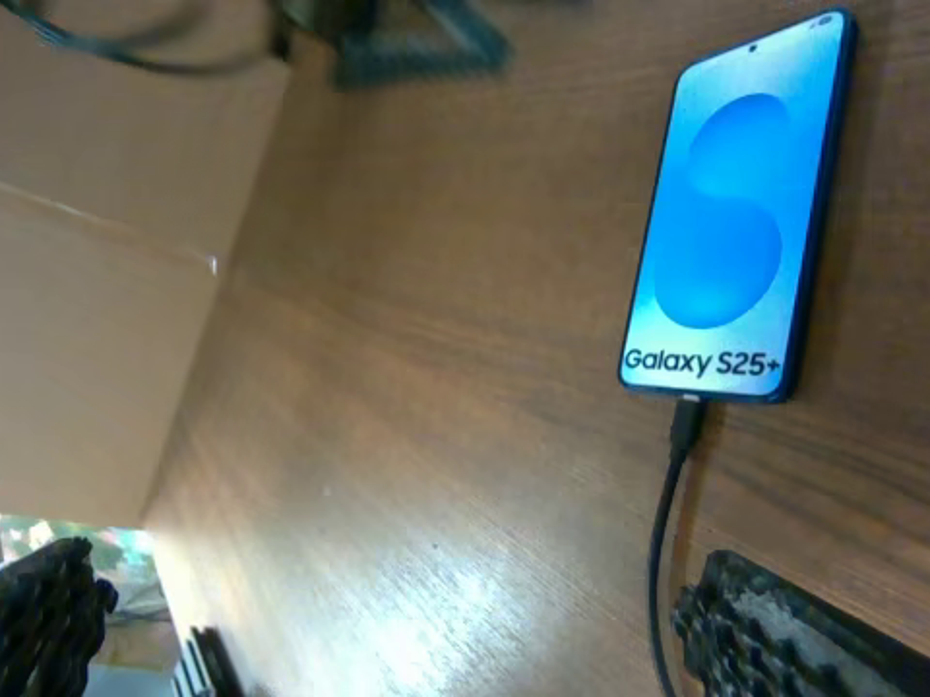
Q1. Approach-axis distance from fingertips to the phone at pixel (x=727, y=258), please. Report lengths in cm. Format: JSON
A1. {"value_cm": 17.7}

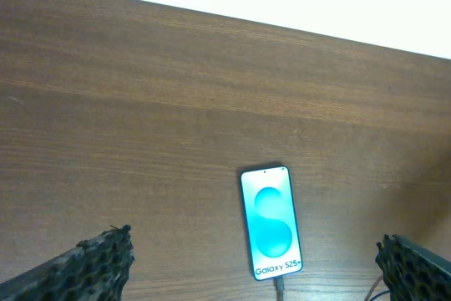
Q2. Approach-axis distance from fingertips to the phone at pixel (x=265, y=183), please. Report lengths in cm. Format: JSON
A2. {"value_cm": 26.5}

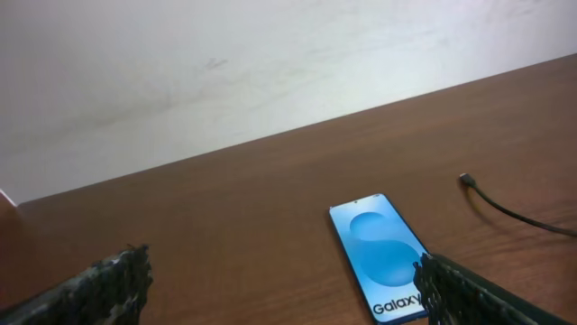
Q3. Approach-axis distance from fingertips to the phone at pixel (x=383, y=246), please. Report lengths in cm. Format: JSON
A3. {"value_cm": 16.5}

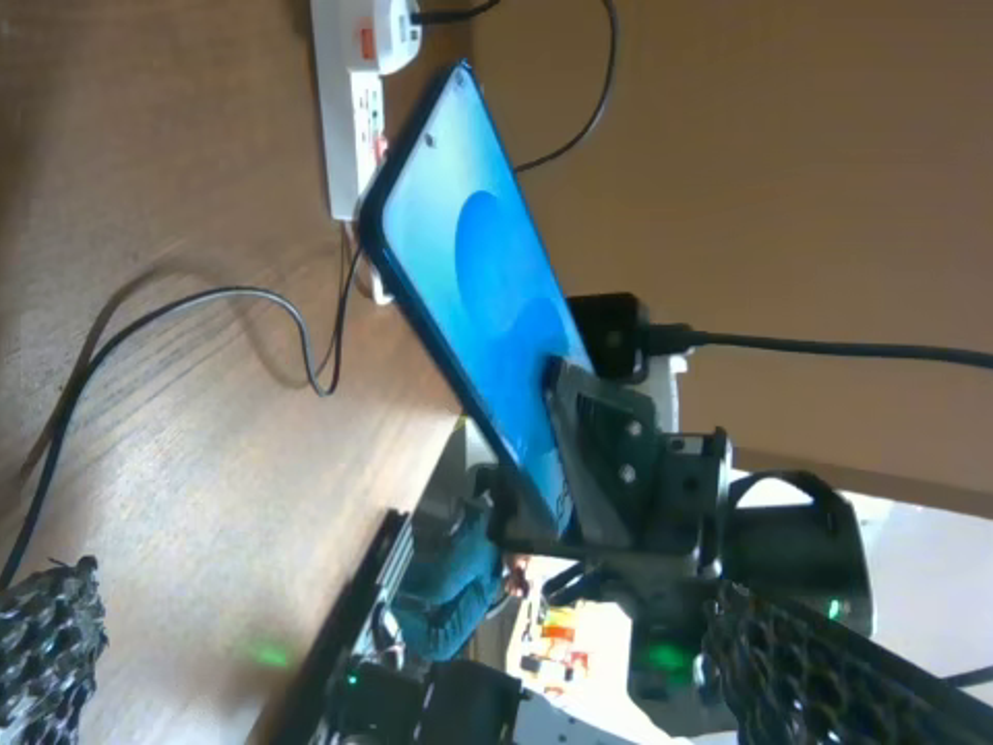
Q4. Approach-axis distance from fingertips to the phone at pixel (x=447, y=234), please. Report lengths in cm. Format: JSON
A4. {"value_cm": 11.1}

